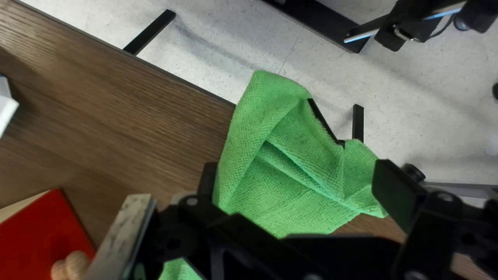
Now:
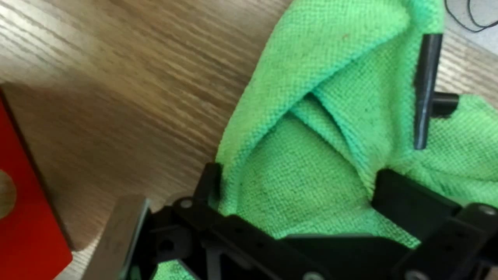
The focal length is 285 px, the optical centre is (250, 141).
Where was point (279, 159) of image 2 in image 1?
hidden
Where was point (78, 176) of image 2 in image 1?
hidden
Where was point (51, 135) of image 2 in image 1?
[97, 216]
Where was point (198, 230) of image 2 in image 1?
on the gripper
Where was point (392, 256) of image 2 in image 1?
on the gripper
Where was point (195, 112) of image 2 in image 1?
hidden
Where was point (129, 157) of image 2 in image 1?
hidden
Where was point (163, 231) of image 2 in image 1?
on the gripper
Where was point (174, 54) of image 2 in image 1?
[171, 168]
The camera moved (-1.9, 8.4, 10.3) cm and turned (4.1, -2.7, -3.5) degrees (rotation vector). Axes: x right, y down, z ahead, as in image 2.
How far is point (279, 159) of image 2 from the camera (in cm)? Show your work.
Same point in image 1: hidden, so can't triangulate
Depth by eye: about 14.6 cm
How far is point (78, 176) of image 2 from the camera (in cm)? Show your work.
Same point in image 1: hidden, so can't triangulate
Depth by eye: about 17.1 cm
